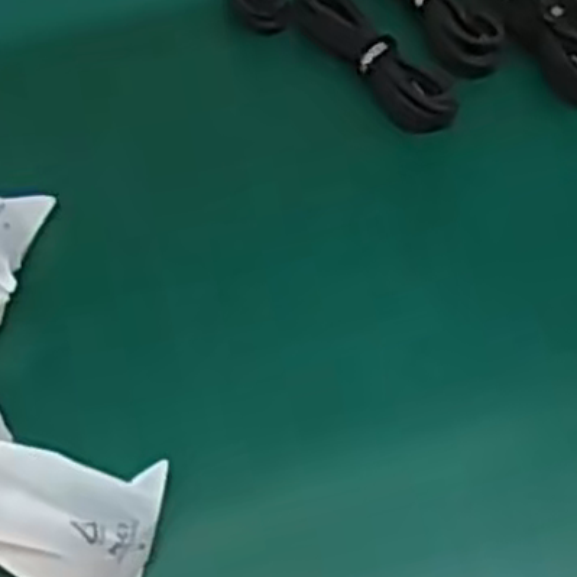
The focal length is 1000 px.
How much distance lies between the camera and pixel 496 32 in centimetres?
54.7

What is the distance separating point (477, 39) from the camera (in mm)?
548

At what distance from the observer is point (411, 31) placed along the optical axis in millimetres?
554

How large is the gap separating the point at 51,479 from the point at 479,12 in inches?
13.56

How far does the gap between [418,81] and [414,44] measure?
0.120 ft

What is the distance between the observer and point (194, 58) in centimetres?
56.9

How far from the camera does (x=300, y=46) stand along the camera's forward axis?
56.5 cm

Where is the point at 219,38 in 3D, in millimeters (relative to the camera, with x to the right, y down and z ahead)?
(-39, -142, 578)

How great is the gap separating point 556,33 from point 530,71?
24 mm

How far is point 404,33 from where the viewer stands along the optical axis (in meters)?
0.553

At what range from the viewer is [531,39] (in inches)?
21.34

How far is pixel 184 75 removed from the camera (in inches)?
22.13

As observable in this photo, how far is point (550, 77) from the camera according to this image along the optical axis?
54.2cm

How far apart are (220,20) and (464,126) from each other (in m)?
0.156

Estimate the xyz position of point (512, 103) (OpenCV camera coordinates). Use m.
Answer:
(0.122, -0.100, 0.544)

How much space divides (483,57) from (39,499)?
13.13 inches

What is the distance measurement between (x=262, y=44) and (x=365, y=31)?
65 mm

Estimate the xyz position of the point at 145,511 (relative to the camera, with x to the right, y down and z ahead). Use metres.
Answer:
(-0.055, 0.085, 0.383)
